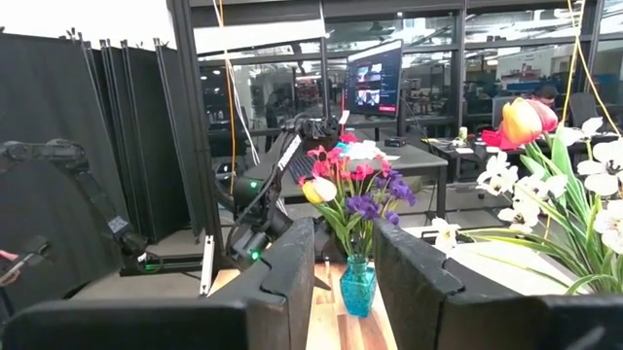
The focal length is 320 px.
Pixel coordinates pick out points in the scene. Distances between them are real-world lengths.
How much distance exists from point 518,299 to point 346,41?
3682mm

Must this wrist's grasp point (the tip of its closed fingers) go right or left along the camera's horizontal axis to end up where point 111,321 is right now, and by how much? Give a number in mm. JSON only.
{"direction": "left", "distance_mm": 34}

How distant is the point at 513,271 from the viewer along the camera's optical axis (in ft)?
1.826

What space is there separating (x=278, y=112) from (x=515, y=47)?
2722 mm

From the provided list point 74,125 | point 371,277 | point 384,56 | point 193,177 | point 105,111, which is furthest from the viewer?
point 193,177

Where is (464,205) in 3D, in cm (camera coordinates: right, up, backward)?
(152.7, -31.5, -326.7)

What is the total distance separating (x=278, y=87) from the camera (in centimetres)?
348.1

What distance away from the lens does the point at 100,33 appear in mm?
2243

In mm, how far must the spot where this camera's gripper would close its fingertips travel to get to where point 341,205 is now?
496

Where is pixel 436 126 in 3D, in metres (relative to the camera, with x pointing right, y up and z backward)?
(1.336, 0.547, -3.544)

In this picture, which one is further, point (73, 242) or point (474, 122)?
point (474, 122)

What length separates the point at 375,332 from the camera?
2.070ft

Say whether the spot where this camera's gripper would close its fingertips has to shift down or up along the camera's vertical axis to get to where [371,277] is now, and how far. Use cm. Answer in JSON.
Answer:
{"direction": "down", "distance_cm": 19.7}

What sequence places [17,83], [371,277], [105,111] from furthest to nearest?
[105,111], [17,83], [371,277]

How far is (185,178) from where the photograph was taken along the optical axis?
8.980ft

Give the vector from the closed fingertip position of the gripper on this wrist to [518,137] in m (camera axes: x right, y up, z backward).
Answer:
(0.191, 0.057, -0.206)

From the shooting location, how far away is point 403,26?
11.114ft

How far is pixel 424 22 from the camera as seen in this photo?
11.095 feet

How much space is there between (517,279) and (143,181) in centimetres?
270.2

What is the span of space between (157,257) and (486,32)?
3.854 meters

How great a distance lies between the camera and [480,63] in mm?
3478

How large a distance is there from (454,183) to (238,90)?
260.2 centimetres

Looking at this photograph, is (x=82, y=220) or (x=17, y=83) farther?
(x=82, y=220)

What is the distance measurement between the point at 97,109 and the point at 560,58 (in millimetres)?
4538

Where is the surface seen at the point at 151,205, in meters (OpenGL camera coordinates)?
(-1.415, -0.257, -2.657)

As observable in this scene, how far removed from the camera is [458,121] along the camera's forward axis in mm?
3528

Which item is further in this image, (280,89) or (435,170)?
(280,89)
